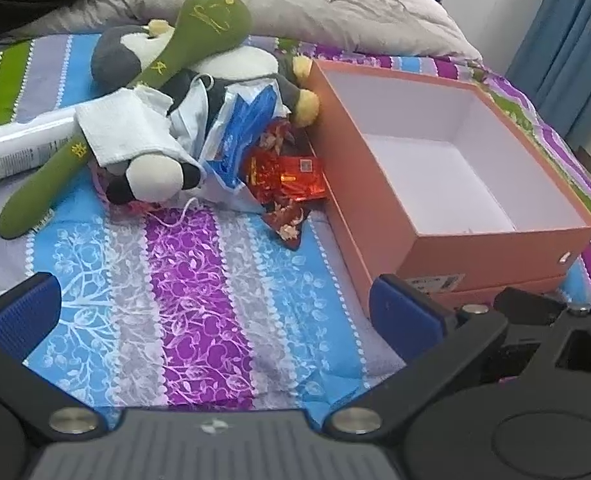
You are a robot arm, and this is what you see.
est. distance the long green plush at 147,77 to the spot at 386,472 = 21.6 inches
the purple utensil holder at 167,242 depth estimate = not in view
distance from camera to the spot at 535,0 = 83.6 inches
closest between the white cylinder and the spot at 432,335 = the spot at 432,335
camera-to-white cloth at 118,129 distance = 18.6 inches
